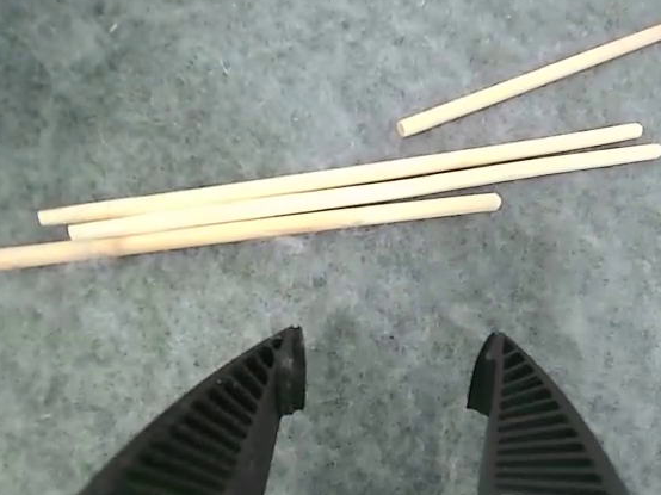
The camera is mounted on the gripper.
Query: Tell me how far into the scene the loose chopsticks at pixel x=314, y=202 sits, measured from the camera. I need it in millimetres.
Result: Roughly 159 mm.
